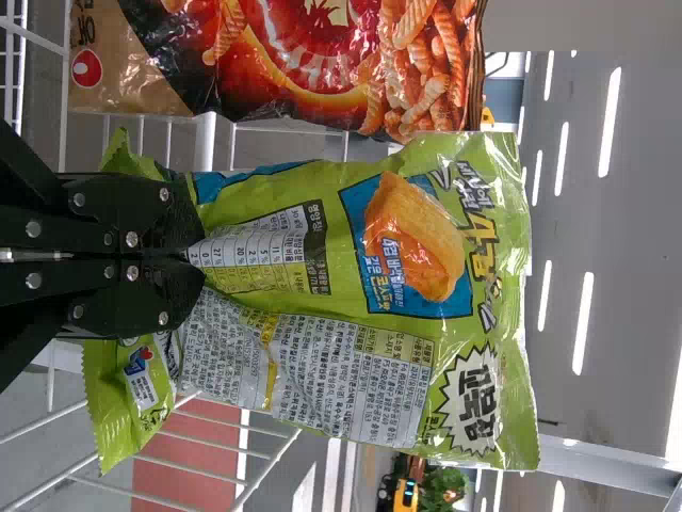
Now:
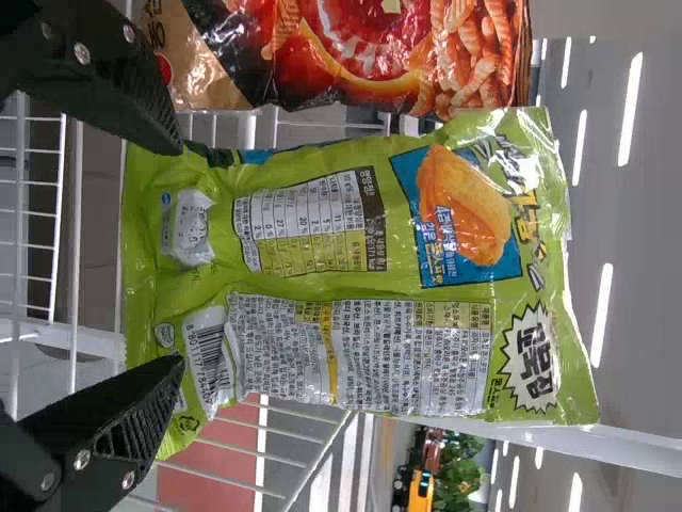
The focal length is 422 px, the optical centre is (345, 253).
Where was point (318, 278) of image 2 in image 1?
[262, 294]
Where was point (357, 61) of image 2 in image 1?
[303, 72]
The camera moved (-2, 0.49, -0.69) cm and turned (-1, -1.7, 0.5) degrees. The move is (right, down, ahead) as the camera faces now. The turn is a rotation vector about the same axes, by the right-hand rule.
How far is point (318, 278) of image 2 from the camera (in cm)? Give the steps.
Match in image 1: (262, 294)
Lens distortion: small
Without the rotation = (262, 294) rotated by (1, 1.7, -0.5) degrees = (275, 287)
Shift in x = 275 - 318 = -43 px
Pixels from centre = 275 - 345 = -70 px
Depth = (focal length * move right - pixels from centre * move ahead) / shift = (422 * (-2) - (-70) * (-0.69)) / (-43) = (-844 - 48.3) / (-43) = -892.3 / (-43) = 20.8 cm
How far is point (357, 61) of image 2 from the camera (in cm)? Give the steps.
Match in image 1: (303, 72)
Lens distortion: small
Without the rotation = (303, 72) rotated by (1, 1.7, -0.5) degrees = (314, 64)
Shift in x = 314 - 357 = -43 px
Pixels from centre = 314 - 345 = -31 px
Depth = (focal length * move right - pixels from centre * move ahead) / shift = (422 * (-2) - (-31) * (-0.69)) / (-43) = (-844 - 21.39) / (-43) = -865.39 / (-43) = 20.1 cm
